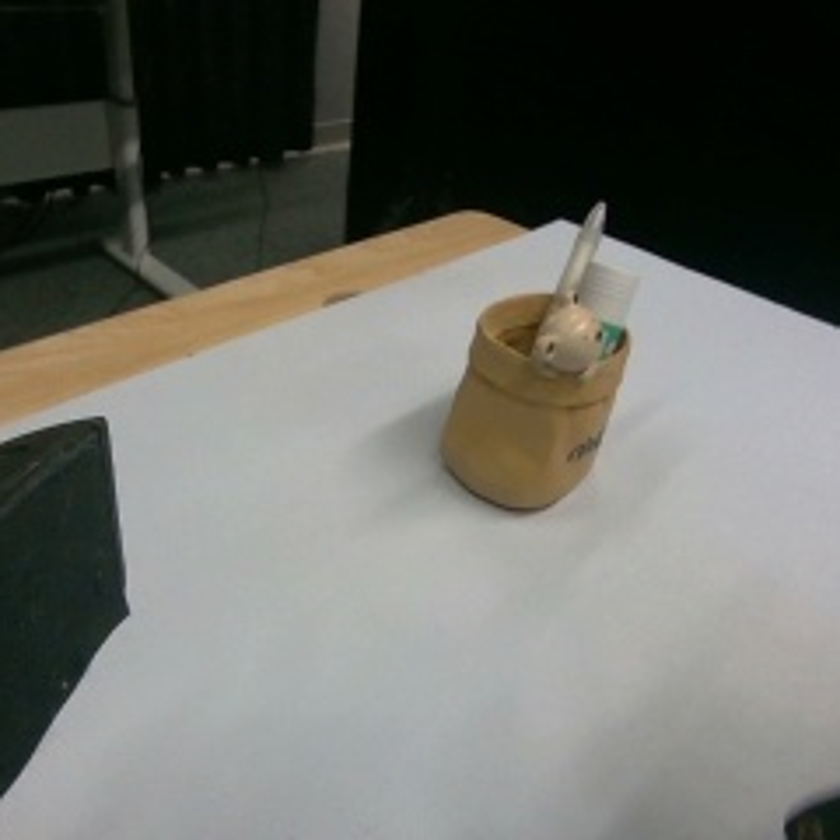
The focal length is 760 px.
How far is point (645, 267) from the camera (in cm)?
62.9
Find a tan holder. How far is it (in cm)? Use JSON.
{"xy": [526, 425], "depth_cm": 33.6}
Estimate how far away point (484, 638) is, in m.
0.297
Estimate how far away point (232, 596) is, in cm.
29.8
